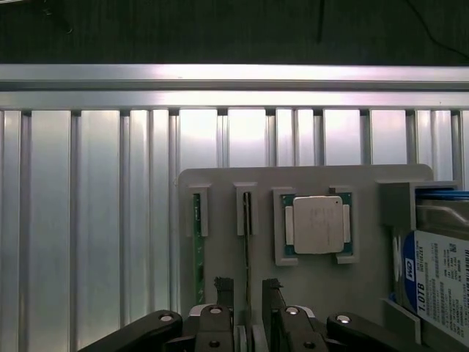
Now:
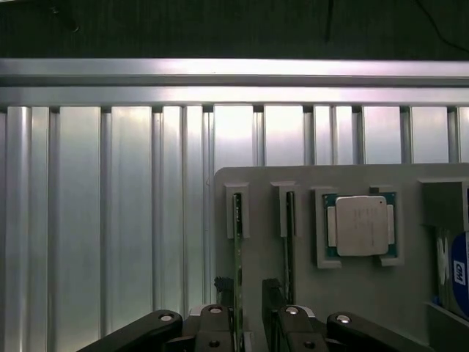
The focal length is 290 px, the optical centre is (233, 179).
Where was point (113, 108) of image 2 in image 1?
[83, 111]
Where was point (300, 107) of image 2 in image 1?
[263, 110]
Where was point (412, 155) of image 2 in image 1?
[371, 157]
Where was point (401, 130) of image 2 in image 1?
[361, 133]
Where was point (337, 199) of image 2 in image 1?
[294, 199]
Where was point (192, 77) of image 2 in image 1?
[158, 82]
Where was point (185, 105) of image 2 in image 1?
[151, 109]
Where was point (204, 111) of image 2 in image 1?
[171, 114]
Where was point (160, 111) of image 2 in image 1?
[128, 115]
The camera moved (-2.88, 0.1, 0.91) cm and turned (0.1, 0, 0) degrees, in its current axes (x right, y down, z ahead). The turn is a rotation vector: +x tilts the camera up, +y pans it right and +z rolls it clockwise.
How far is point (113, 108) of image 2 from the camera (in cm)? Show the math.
Same point in image 1: (83, 111)
Lens distortion: small
Corrected for the turn = (83, 111) rotated by (-0.1, 0, 0) degrees = (83, 112)
Shift in x = 83 − 113 = -30 px
Pixels from centre = 83 − 233 = -150 px
Depth = (focal length × move right − pixels from centre × move ahead) ÷ shift = (290 × (-2.88) − (-150) × 0.91) ÷ (-30) = (-835.2 − (-136.5)) ÷ (-30) = -698.7 ÷ (-30) = 23.3 cm
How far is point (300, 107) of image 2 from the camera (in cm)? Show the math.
Same point in image 1: (263, 110)
Lens distortion: small
Corrected for the turn = (263, 110) rotated by (-0.1, 0, 0) degrees = (263, 111)
Shift in x = 263 − 300 = -37 px
Pixels from centre = 263 − 233 = 30 px
Depth = (focal length × move right − pixels from centre × move ahead) ÷ shift = (290 × (-2.88) − 30 × 0.91) ÷ (-37) = (-835.2 − 27.3) ÷ (-37) = -862.5 ÷ (-37) = 23.3 cm
